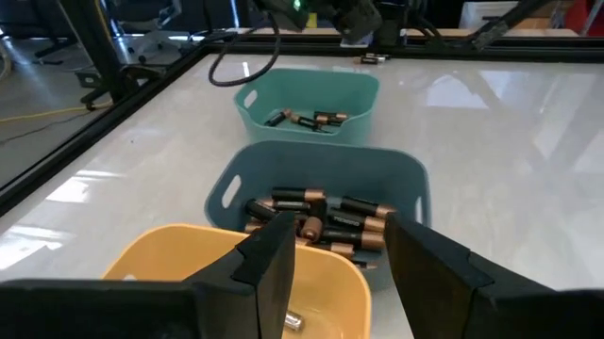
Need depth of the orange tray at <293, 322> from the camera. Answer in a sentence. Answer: The orange tray at <293, 322> lies at roughly 8.1 inches from the camera.
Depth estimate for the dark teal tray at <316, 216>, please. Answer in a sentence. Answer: From where the picture was taken, the dark teal tray at <316, 216> is about 10.2 inches away.
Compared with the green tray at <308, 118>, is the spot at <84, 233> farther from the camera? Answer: No.
